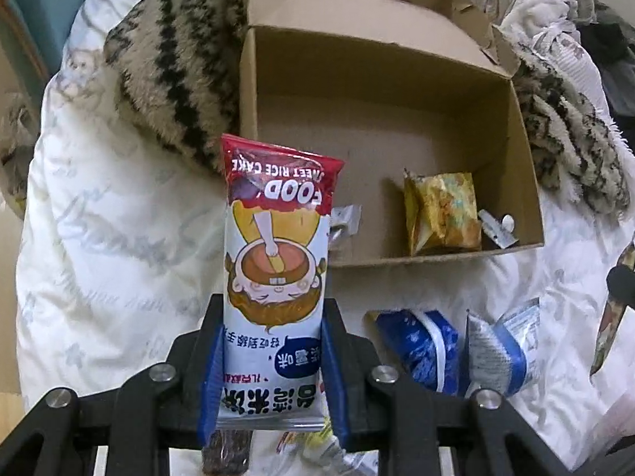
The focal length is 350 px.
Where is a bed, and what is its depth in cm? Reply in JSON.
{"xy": [111, 225], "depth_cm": 30.2}
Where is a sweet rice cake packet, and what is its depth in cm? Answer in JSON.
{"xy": [276, 286], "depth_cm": 10.1}
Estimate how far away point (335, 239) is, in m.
0.320
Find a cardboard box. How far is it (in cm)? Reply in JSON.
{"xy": [382, 99], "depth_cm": 35.9}
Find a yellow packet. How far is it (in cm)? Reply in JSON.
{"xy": [439, 219], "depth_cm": 31.4}
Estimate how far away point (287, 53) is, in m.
0.276
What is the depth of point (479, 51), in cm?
30.9
